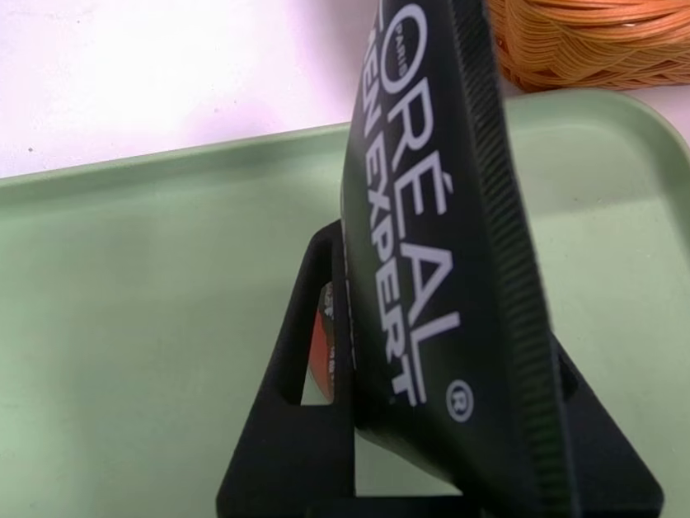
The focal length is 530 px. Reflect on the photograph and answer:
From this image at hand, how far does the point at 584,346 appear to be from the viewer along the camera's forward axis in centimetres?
17.1

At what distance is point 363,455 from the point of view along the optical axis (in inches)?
6.45

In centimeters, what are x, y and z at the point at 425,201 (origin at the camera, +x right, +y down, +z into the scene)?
(1.1, -0.8, 7.2)

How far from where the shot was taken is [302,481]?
0.081 meters

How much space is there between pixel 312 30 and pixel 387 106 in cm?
14.7

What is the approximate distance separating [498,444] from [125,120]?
0.181 m

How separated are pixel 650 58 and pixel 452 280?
141mm

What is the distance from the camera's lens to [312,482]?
0.267ft

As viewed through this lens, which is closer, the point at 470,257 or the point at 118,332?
the point at 470,257

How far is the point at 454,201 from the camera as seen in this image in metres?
0.067

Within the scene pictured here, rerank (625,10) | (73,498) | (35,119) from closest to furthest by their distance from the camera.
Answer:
(625,10), (73,498), (35,119)

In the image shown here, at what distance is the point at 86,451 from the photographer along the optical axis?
0.519ft

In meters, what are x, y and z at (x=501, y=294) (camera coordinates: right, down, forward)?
(0.018, 0.004, 0.061)

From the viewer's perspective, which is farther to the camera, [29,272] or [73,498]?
[29,272]

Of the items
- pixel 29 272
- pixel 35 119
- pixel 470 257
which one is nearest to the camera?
pixel 470 257

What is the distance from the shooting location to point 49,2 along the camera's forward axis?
0.698 feet

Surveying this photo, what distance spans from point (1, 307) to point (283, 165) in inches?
4.01

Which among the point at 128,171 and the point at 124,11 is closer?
the point at 128,171

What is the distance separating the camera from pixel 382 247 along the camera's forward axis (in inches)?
3.31

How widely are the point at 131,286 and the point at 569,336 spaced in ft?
0.471

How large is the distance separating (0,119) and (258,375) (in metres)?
0.134

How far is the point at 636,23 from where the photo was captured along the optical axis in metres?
0.110

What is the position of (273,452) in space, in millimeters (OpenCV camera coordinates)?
(-11, 31, 86)
